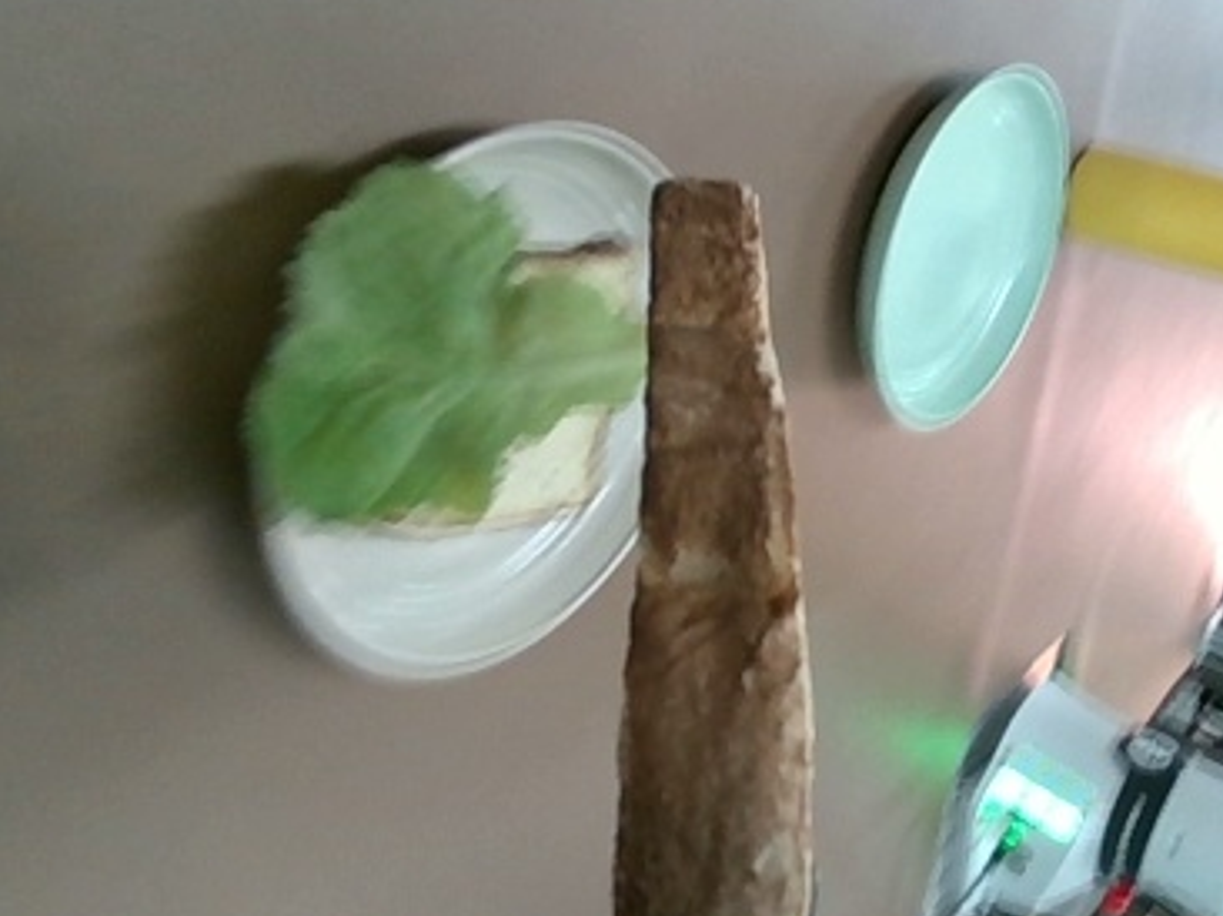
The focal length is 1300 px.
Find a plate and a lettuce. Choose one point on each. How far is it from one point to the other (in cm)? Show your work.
Plate: at (964, 245), depth ≈ 74.2 cm
Lettuce: at (429, 356), depth ≈ 39.2 cm
Difference across the image ≈ 22.2 cm
Depth difference = 74.2 - 39.2 = 35.0 cm
Total distance = sqrt(difference across the image^2 + depth difference^2) = sqrt(22.2^2 + 35.0^2) = 41.4 cm
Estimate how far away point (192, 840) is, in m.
0.426
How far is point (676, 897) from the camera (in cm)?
13.0
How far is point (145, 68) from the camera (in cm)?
33.2
